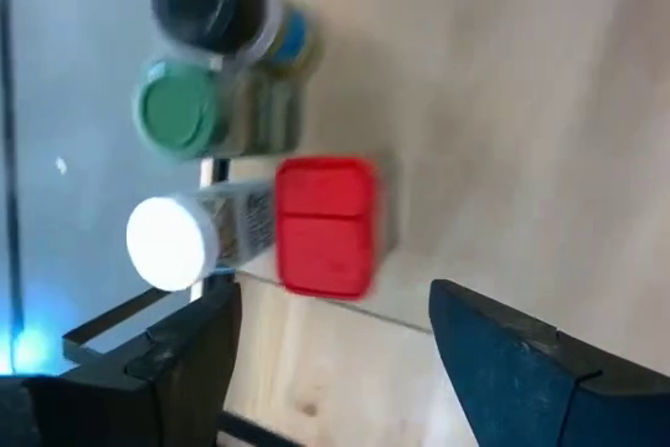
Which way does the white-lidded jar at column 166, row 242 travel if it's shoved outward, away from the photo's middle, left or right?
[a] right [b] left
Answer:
b
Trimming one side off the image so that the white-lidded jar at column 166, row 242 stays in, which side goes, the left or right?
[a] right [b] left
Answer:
a
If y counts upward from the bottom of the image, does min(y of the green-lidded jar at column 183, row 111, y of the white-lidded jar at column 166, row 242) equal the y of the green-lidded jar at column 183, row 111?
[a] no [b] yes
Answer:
a
